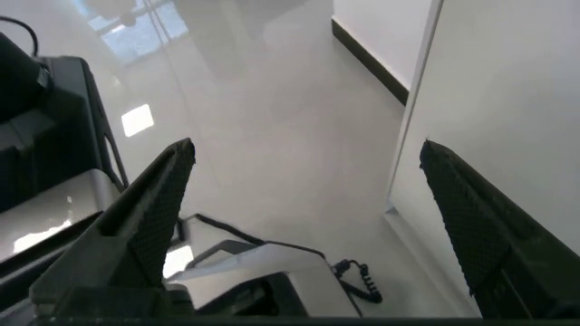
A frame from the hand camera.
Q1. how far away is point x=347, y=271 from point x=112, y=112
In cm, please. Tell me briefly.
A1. The distance is about 136.6 centimetres.

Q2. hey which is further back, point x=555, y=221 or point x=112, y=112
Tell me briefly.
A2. I'd go with point x=112, y=112.

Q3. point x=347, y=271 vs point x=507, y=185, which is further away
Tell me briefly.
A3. It's point x=347, y=271.

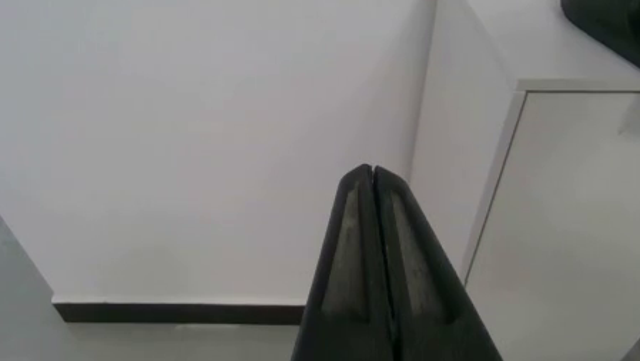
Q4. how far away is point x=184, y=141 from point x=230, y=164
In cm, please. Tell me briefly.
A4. The distance is about 8.6 centimetres.

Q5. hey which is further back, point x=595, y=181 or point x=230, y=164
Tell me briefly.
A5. I'd go with point x=230, y=164.

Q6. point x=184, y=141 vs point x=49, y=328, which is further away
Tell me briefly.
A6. It's point x=49, y=328.

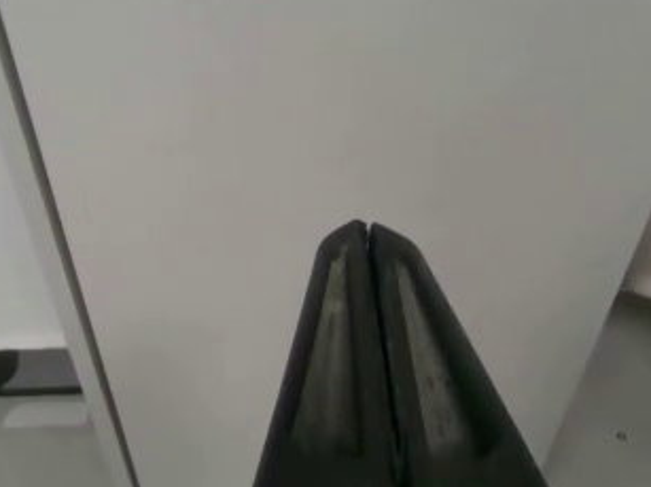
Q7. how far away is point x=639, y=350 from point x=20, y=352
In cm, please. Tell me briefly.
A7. The distance is about 69.9 centimetres.

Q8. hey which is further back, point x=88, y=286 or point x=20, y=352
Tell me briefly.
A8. I'd go with point x=20, y=352.

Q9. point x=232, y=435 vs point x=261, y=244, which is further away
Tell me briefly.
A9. It's point x=232, y=435.

